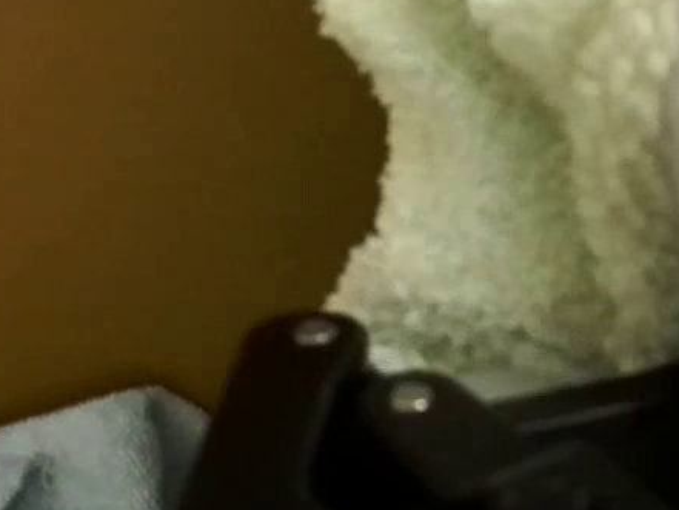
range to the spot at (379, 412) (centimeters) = 11.2
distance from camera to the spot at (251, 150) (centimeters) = 39.6
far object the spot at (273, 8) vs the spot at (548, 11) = spot at (273, 8)
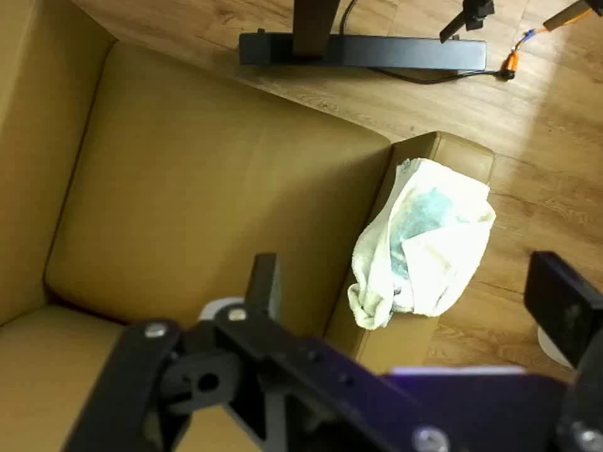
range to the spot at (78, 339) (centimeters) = 84.1
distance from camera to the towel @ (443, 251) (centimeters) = 64.0
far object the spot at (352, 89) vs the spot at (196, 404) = spot at (352, 89)
